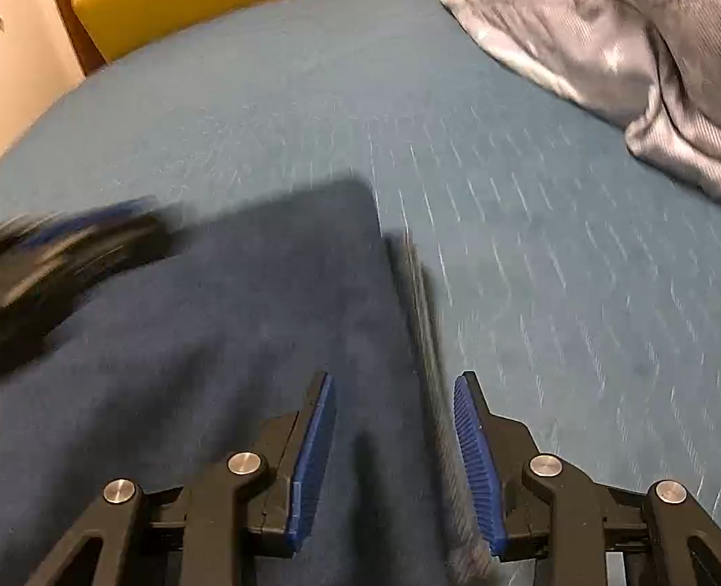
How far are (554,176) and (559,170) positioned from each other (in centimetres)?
1.2

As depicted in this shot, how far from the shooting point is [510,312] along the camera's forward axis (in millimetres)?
225

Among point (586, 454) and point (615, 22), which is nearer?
point (586, 454)

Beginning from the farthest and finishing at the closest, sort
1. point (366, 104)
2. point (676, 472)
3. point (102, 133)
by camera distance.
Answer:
1. point (102, 133)
2. point (366, 104)
3. point (676, 472)

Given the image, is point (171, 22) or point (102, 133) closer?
point (102, 133)

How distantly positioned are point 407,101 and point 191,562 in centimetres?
44.7

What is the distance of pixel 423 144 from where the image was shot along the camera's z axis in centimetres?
35.4

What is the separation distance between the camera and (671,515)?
0.053 meters

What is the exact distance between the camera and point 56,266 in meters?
0.128

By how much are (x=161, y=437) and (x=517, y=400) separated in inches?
6.87

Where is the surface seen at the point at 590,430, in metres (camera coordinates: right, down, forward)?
(0.107, 0.066, 0.172)

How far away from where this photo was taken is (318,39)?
678mm

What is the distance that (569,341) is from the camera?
8.06 inches

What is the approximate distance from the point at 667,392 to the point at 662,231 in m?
0.128

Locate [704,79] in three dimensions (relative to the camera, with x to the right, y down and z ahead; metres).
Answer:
(0.257, -0.162, 0.212)

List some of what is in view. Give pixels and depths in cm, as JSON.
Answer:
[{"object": "blue quilted bed cover", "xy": [596, 294], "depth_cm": 22.0}, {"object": "dark blue pants", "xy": [227, 348], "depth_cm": 21.0}]

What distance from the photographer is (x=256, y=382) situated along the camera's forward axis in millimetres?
194

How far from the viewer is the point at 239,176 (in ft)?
1.240
